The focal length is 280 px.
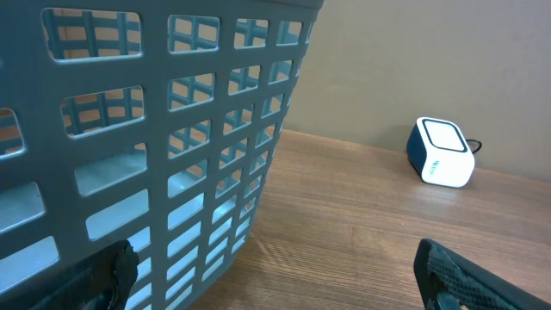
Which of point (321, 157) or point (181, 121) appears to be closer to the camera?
point (181, 121)

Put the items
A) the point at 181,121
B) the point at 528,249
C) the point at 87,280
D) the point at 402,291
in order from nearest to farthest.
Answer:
the point at 87,280
the point at 181,121
the point at 402,291
the point at 528,249

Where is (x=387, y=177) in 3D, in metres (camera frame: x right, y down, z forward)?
(0.204, 0.040, 0.508)

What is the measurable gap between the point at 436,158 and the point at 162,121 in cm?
50.3

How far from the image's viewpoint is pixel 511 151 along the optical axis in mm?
607

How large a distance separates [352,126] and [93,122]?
491 mm

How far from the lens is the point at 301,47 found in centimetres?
18.9

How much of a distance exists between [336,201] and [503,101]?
1.432 feet

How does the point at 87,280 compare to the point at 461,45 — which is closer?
the point at 87,280

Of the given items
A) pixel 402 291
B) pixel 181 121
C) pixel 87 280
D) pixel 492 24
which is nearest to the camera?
pixel 87 280

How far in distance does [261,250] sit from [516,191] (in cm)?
53.6

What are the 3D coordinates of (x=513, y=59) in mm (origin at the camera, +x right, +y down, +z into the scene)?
(452, -182, 525)

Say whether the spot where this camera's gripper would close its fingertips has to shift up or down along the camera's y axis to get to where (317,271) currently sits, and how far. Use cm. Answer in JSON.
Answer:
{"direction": "down", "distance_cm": 9.4}

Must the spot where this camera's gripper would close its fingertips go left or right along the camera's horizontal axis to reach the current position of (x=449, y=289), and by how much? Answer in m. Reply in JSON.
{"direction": "right", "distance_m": 0.049}

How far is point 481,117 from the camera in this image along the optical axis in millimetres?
583

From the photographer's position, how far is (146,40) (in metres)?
0.09

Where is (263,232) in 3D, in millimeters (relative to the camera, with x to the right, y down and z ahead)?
(-15, 94, 345)

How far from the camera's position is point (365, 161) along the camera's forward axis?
1.811 feet

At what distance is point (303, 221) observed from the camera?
1.221ft

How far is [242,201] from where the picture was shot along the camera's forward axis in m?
0.23

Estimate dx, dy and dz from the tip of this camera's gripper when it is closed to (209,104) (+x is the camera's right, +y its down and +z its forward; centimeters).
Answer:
(-3.1, -5.8, 4.0)

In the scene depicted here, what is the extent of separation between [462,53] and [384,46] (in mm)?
149

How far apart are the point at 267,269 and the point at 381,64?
45.8 cm

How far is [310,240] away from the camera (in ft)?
1.13

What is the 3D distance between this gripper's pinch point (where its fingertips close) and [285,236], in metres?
0.26

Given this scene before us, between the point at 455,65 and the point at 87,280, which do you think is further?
the point at 455,65

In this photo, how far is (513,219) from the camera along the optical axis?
1.495ft
